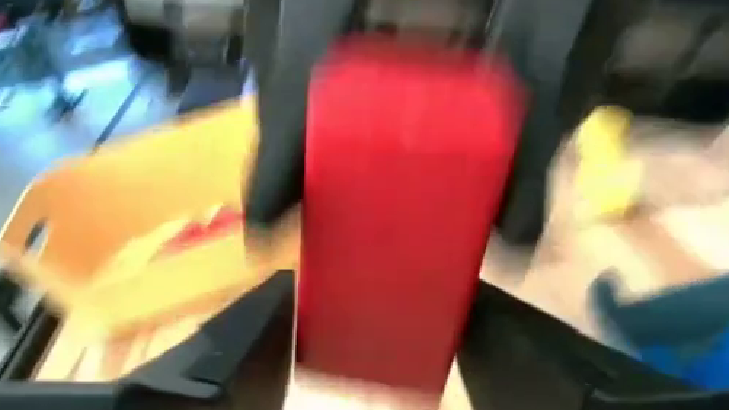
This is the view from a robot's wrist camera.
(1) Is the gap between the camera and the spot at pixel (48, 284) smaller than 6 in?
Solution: no
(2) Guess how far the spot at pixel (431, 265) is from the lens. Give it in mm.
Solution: 79 mm
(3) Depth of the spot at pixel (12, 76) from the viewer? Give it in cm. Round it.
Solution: 361 cm
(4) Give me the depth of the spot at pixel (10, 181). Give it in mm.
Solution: 3086 mm
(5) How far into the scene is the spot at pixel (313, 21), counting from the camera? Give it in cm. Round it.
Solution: 9 cm
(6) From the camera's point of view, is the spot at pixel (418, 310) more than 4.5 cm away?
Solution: yes
